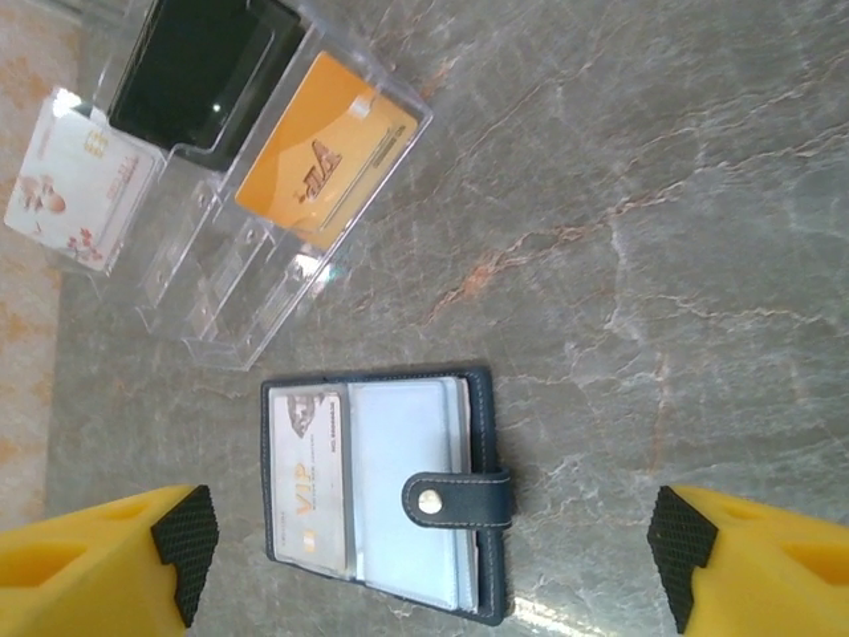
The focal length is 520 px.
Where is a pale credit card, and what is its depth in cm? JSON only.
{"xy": [308, 483], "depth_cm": 27.3}
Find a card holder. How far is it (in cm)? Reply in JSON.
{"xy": [429, 504], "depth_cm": 20.1}
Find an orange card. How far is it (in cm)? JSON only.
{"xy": [340, 136], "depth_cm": 24.7}
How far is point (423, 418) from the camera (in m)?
0.23
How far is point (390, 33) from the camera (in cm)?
26.9
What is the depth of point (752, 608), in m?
0.07
